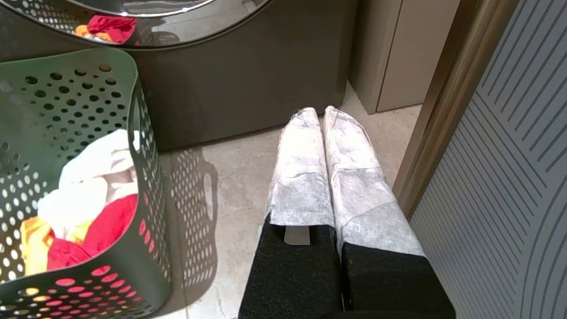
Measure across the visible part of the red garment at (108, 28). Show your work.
Actual size ≈ 6.6 cm
Edges: (87, 27), (133, 31)
Size in the image = sqrt((133 - 87)^2 + (31 - 27)^2) = 46 px
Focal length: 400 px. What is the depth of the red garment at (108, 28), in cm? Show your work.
Depth = focal length * actual size / size in the image = 400 * 6.6 / 46 = 57.4 cm
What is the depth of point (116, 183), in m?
0.72
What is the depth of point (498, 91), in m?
0.37
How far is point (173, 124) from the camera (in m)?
0.81
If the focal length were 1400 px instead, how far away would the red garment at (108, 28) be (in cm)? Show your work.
Depth = focal length * actual size / size in the image = 1400 * 6.6 / 46 = 200.9 cm
